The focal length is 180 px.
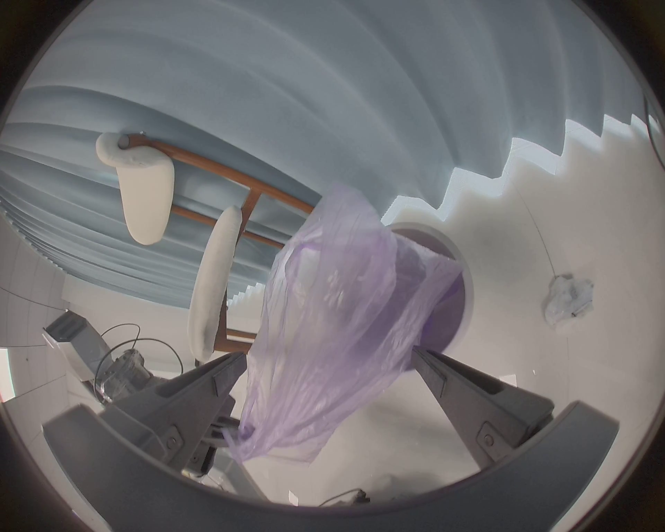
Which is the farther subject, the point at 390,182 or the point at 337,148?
the point at 390,182

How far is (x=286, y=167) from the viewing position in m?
0.357

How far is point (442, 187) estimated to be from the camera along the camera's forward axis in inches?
15.55

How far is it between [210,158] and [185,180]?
215mm

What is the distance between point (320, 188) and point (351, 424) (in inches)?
27.60

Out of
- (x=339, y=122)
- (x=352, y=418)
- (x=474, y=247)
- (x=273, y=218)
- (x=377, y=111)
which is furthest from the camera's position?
(x=273, y=218)

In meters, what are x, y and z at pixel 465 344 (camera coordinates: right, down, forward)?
(0.301, 0.173, 0.326)

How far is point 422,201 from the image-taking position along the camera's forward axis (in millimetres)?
498

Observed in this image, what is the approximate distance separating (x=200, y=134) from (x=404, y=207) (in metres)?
0.601

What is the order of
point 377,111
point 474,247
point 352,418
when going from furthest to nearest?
1. point 352,418
2. point 474,247
3. point 377,111

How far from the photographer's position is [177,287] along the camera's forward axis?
108.8 cm

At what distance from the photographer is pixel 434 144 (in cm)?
32.4

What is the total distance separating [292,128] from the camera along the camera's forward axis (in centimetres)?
30.9

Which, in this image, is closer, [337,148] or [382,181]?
[337,148]

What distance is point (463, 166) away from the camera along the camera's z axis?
36.4 cm

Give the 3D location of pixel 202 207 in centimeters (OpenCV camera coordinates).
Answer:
(-45.7, -21.1, 53.7)

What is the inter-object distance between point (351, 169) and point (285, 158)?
0.169 m

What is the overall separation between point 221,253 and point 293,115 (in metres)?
0.309

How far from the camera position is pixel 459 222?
403 millimetres

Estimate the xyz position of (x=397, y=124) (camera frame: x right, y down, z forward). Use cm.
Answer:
(11.6, -24.9, 25.4)

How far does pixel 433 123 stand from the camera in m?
0.293

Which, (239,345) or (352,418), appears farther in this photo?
(352,418)

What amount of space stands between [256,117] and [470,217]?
0.539 metres
